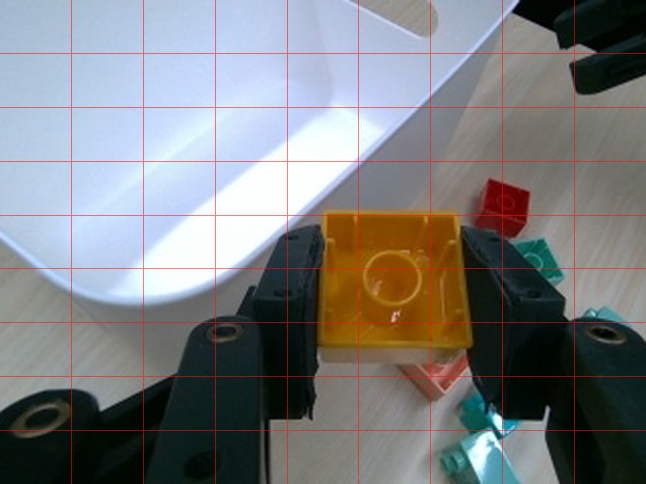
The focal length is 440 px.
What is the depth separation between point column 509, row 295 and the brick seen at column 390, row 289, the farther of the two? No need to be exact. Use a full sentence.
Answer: Subtracting the depth of point column 509, row 295 from that of the brick seen at column 390, row 289 gives 1 inch.
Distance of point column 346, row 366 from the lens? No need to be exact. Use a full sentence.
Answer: Looking through the camera, point column 346, row 366 is about 10 inches away.
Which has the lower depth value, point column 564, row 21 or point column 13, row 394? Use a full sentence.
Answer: Checking point column 564, row 21 against point column 13, row 394, the one with less depth is point column 13, row 394.
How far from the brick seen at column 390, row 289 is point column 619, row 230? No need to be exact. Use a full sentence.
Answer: Point column 619, row 230 and the brick seen at column 390, row 289 are 12 inches apart.
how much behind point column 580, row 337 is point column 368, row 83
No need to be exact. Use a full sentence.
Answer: The front-to-back separation from point column 580, row 337 back to point column 368, row 83 is 11 inches.
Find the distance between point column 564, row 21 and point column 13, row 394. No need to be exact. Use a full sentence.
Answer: The direct distance between point column 564, row 21 and point column 13, row 394 works out to 16 inches.
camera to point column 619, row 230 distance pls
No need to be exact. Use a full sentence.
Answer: Point column 619, row 230 lies at roughly 13 inches from the camera.
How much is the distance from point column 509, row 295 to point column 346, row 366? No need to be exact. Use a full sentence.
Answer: The estimated distance from point column 346, row 366 to point column 509, row 295 is 8 inches.
